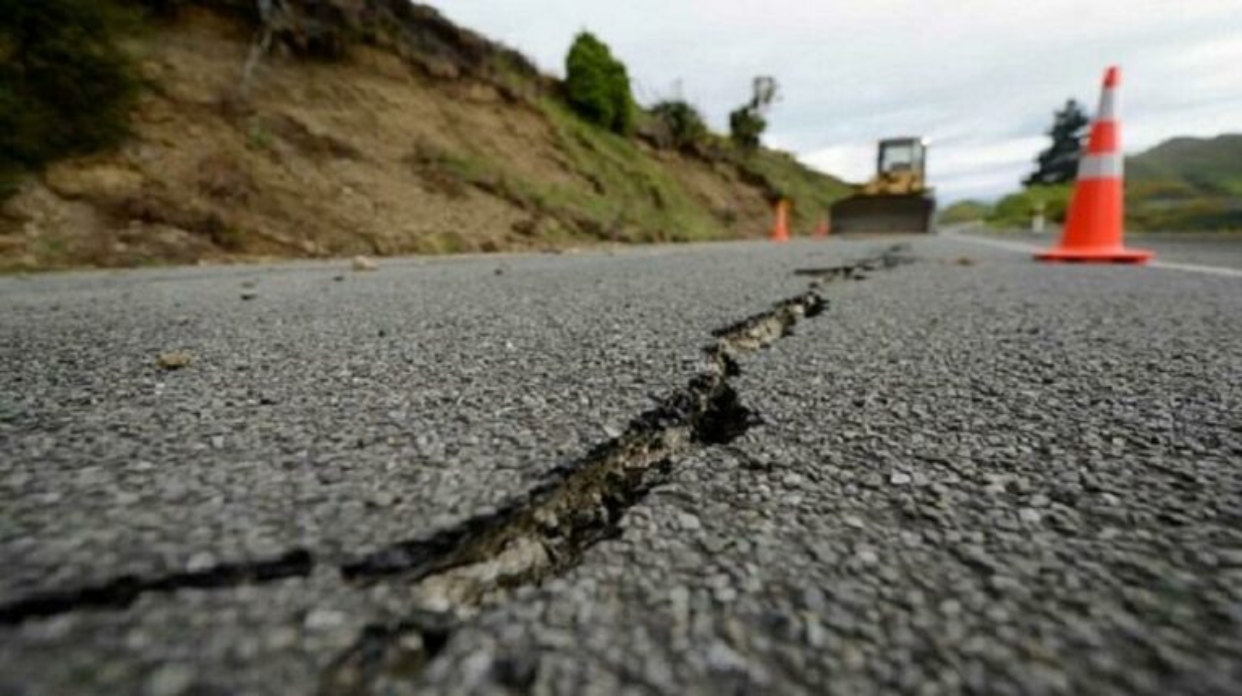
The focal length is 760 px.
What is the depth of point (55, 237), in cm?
407.3
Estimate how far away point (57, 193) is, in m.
4.214
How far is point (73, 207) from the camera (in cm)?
421.6
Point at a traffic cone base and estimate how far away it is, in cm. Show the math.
Location: (1098, 256)
Edges: (1035, 254), (1153, 254)
Apparent span = 1153 - 1035 = 118 px
Actual span ~ 53.8 cm
Depth = focal length * actual span / apparent span = 760 * 53.8 / 118 = 346.5 cm
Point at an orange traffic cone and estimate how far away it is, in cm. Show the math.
Location: (1098, 193)
Edges: (1092, 261), (1113, 67)
Apparent span = sqrt((1113 - 1092)**2 + (261 - 67)**2) = 195 px
Actual span ~ 89.4 cm
Depth = focal length * actual span / apparent span = 760 * 89.4 / 195 = 348.4 cm
